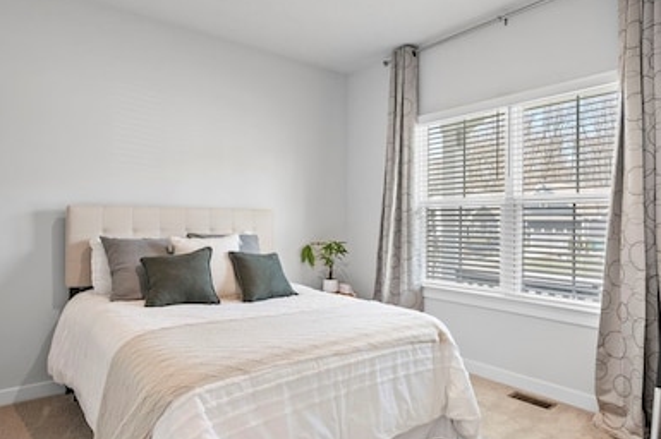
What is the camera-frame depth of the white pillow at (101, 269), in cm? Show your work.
Edge pixels: (98, 235), (105, 296)
Real size parallel to the image plane ≈ 39.7 cm
Size in the image = √((105 - 98)² + (296 - 235)²) = 61 px
Focal length ≈ 470 px
Depth = focal length · real size / size in the image = 470 · 39.7 / 61 = 305.9 cm
